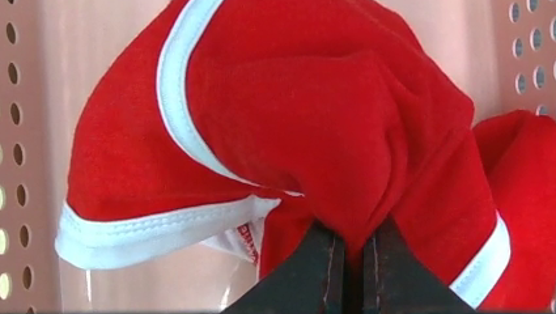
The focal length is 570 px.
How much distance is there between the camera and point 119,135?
5.85 inches

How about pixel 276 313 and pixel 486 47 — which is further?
pixel 486 47

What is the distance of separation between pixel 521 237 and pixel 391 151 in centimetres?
9.0

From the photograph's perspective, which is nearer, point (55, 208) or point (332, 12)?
point (332, 12)

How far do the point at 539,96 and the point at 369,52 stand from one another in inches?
4.62

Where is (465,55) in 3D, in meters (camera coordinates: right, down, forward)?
(0.083, -0.045, 0.241)

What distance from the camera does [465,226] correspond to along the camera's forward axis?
129 millimetres

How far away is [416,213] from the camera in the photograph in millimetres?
126

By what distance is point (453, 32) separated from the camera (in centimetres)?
24.2

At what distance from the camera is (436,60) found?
0.794ft

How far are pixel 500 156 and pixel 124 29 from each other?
15.8 cm

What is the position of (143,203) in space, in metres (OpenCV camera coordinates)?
(-0.034, 0.012, 0.153)

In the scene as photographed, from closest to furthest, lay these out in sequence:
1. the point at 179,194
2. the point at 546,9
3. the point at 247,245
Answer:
the point at 179,194 < the point at 546,9 < the point at 247,245

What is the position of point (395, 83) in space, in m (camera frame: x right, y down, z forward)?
(0.026, -0.016, 0.120)

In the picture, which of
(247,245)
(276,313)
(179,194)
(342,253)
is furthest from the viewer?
(247,245)

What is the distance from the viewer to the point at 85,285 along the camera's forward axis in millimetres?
240

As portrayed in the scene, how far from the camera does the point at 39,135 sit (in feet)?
0.78

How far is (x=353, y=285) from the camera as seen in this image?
103 mm

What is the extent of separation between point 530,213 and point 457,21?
3.95 inches

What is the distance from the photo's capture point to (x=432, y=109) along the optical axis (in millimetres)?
121

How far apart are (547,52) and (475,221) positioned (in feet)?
0.33

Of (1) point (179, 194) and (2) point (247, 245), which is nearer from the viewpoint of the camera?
(1) point (179, 194)

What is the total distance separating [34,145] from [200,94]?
0.413ft
